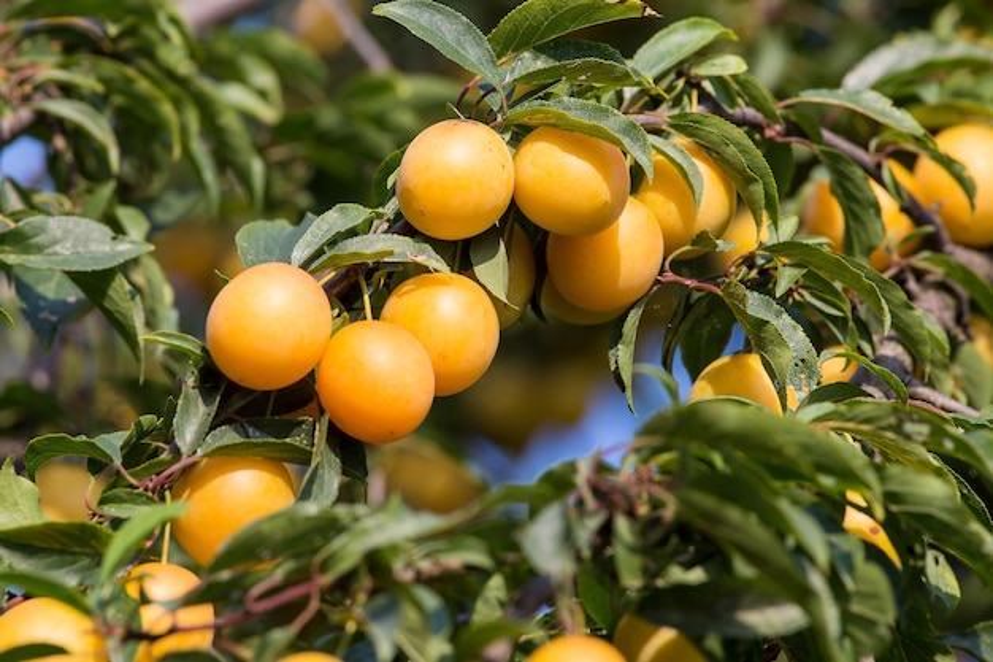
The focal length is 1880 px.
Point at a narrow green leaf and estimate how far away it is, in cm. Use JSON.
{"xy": [725, 608], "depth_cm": 38.2}
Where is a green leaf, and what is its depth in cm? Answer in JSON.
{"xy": [765, 443], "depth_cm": 37.6}
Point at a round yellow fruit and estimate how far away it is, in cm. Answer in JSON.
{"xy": [268, 326], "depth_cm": 42.5}
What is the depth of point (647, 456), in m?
0.397
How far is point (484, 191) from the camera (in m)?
0.451
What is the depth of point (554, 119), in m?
0.461
